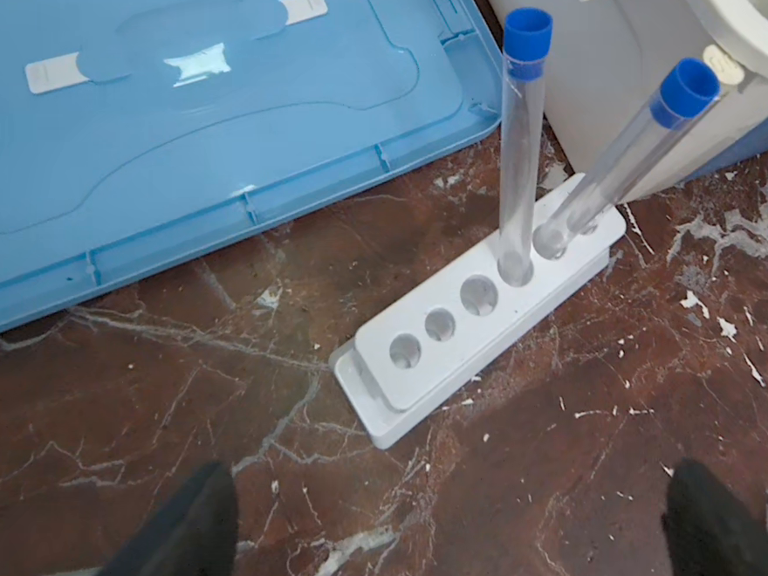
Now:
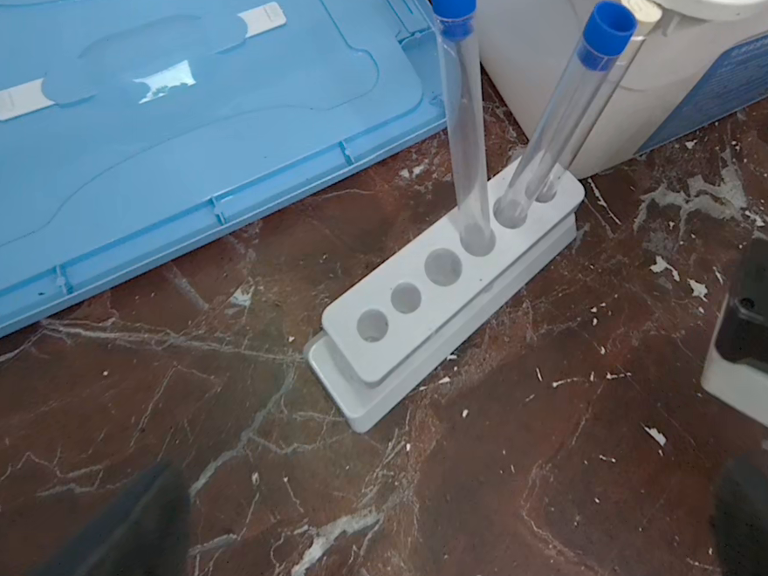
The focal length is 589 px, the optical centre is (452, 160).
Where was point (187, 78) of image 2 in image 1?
[221, 63]
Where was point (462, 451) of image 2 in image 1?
[481, 476]
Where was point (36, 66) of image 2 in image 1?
[71, 39]
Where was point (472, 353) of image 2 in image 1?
[496, 376]
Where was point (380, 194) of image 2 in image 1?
[413, 202]
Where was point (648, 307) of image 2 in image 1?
[675, 343]
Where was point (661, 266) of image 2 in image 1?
[691, 302]
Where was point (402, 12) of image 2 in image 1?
[447, 11]
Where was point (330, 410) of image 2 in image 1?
[352, 423]
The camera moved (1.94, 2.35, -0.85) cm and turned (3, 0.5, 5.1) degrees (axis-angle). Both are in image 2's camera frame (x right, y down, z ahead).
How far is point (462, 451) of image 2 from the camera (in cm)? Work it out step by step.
In image 1: (481, 476)
Lens distortion: small, but non-square pixels can throw off triangulation
Depth ≈ 27.9 cm
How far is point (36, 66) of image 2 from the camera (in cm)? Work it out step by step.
In image 1: (71, 39)
Lens distortion: small, but non-square pixels can throw off triangulation
Depth ≈ 33.8 cm
